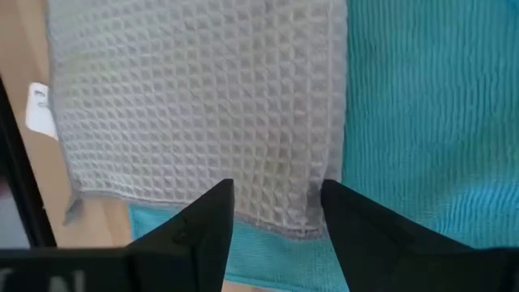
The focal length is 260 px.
Getting the TCP in line with the teal towel seen at <431, 145> takes 6 centimetres right and 2 centimetres up.
The small white tag is positioned to the gripper's left.
The range from the camera to the teal towel seen at <431, 145> is 10 centimetres.
The forward offset of the small white tag from the gripper's fingertips along the gripper's pointing direction is 9 centimetres.
